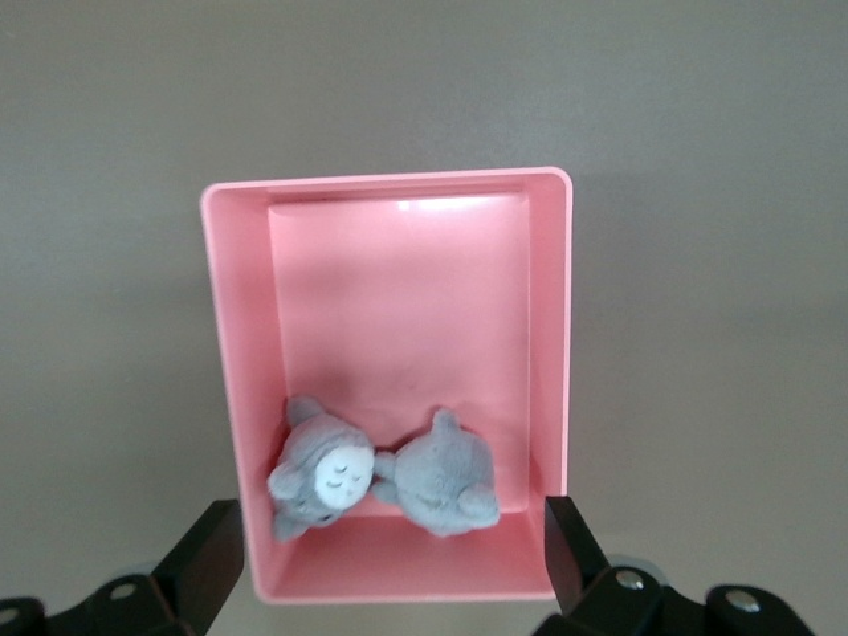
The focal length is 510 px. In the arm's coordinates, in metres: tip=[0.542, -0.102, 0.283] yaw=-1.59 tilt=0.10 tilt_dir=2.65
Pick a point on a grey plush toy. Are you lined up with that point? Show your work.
Grey plush toy: at (440, 477)
Where the gripper would land: (426, 321)
Error right in the image ≈ 0.012 m
Error up in the image ≈ -0.114 m
Image right, in the arm's axes = (cos(yaw), sin(yaw)) = (cos(-1.59), sin(-1.59)) = (-0.019, -1.000)
Image up, in the arm's axes = (-sin(yaw), cos(yaw)) = (1.000, -0.019)
Move = error right × image right + error up × image up = 0.012 × (-0.019, -1.000) + (-0.114) × (1.000, -0.019) = (-0.114, -0.010) m
New position = tip + move = (0.542, -0.102) + (-0.114, -0.010) = (0.428, -0.112) m
Length of the move = √((-0.114)² + (-0.010)²) = 0.114 m
Lined up (within 0.02 m)? 0.114 ≥ 0.02, so no
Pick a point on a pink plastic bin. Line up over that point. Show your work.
Pink plastic bin: at (392, 297)
Where the gripper would land: (426, 321)
Error right in the image ≈ -0.028 m
Error up in the image ≈ 0.021 m
Image right, in the arm's axes = (cos(yaw), sin(yaw)) = (cos(-1.59), sin(-1.59)) = (-0.019, -1.000)
Image up, in the arm's axes = (-sin(yaw), cos(yaw)) = (1.000, -0.019)
Move = error right × image right + error up × image up = -0.028 × (-0.019, -1.000) + 0.021 × (1.000, -0.019) = (0.022, 0.028) m
New position = tip + move = (0.542, -0.102) + (0.022, 0.028) = (0.564, -0.074) m
Length of the move = √(0.022² + 0.028²) = 0.036 m
Lined up before the move (within 0.02 m)? 0.036 ≥ 0.02, so no
